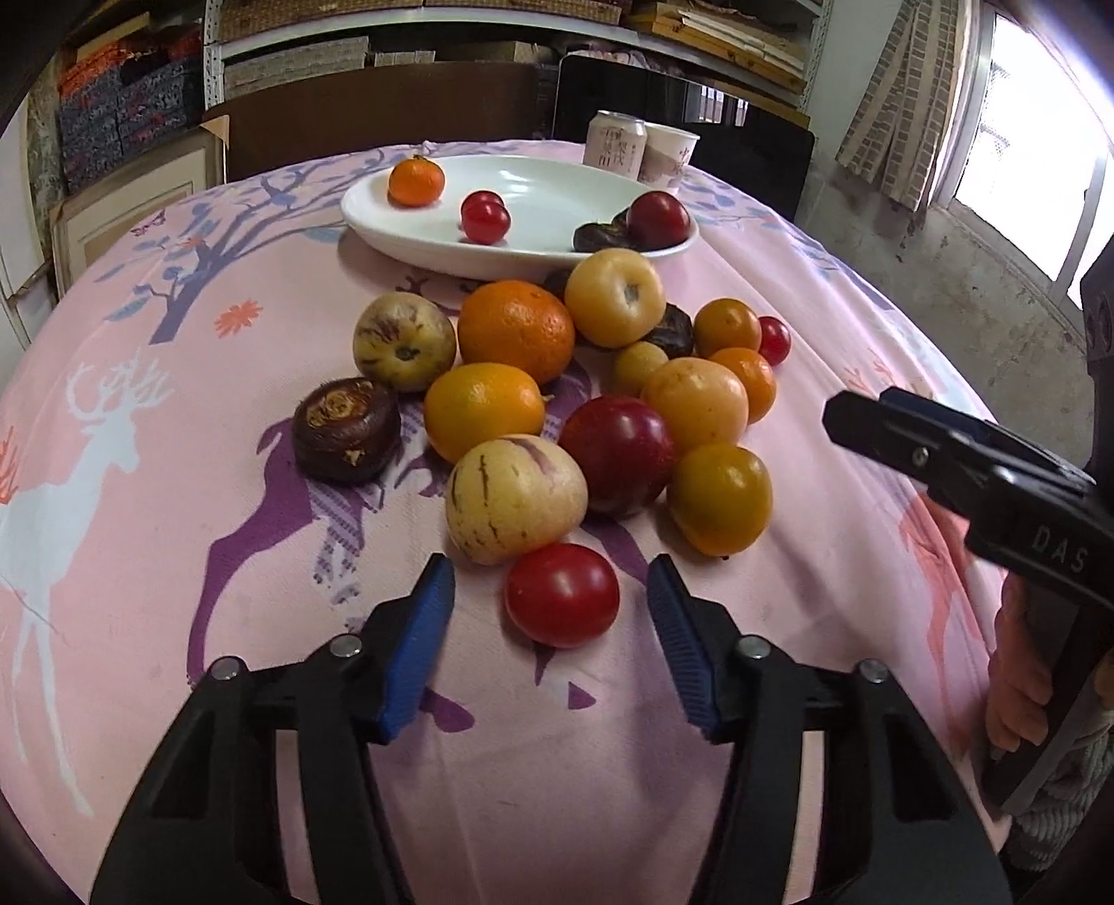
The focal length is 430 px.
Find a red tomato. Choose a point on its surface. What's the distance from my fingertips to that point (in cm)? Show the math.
Where the fingertips would meet: pixel (549, 570), depth ≈ 13.1 cm
Red tomato: pixel (561, 604), depth ≈ 10.3 cm
Forward = object depth - fingertip depth = 10.3 - 13.1 = -2.8 cm
Right of the fingertips ≈ 0.3 cm
Down from the fingertips ≈ 0.2 cm
Distance = √(forward² + right² + down²) = √((-2.8)² + 0.3² + 0.2²) = 2.8 cm
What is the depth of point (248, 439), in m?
0.14
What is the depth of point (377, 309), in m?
0.14
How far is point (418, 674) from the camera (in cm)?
8.1
